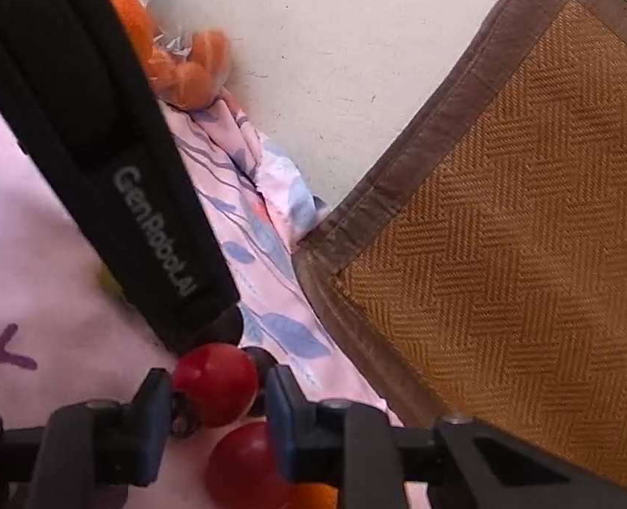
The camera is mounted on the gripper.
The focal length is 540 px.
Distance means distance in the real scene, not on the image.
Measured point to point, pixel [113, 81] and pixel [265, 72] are 39 centimetres apart.
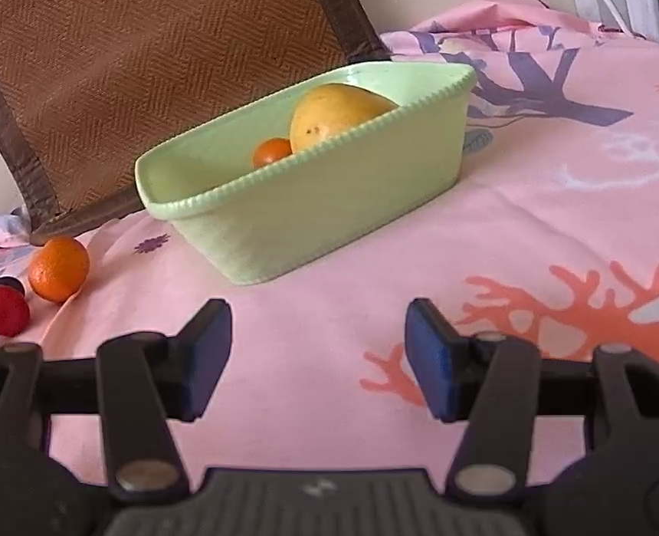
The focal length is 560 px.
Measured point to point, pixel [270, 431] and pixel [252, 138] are 25 centimetres apart.
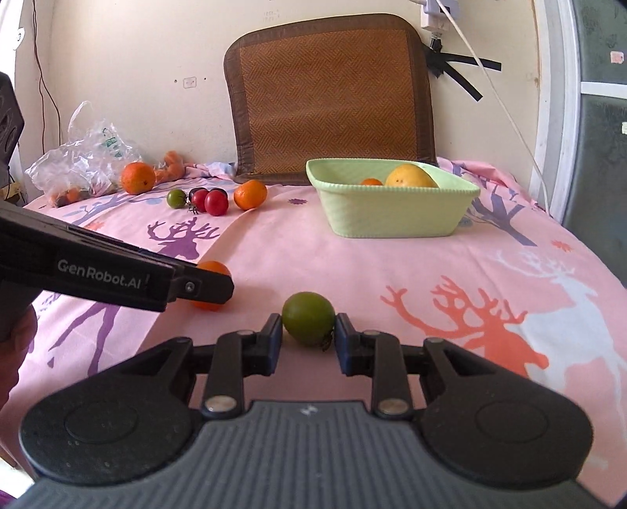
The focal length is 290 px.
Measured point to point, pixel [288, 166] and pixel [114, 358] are 48 centimetres apart.
